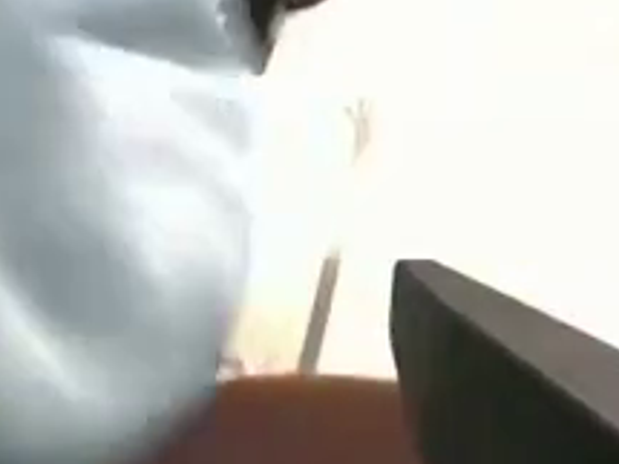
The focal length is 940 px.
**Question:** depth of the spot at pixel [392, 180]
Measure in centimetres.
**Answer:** 243.2 centimetres

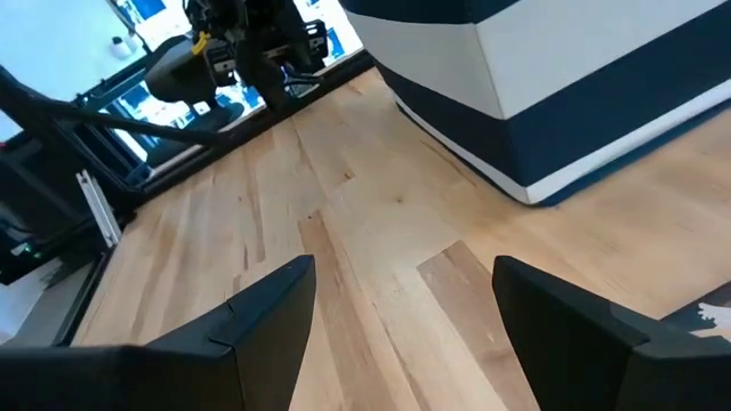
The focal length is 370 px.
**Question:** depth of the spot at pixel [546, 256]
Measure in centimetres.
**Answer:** 26.1 centimetres

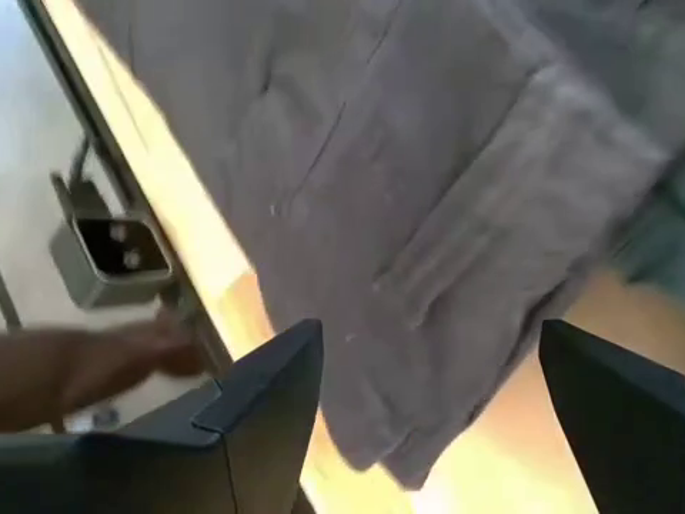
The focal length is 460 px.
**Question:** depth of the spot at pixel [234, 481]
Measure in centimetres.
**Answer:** 6.1 centimetres

